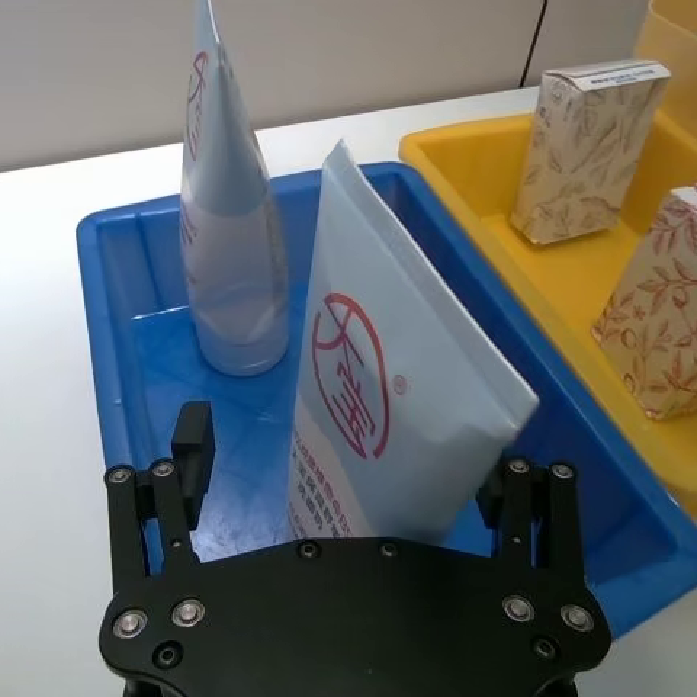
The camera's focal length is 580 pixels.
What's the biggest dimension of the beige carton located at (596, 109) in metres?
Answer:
Around 0.102 m.
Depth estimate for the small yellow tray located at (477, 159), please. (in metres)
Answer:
Around 0.356 m.
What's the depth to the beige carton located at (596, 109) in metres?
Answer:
Around 0.313 m.
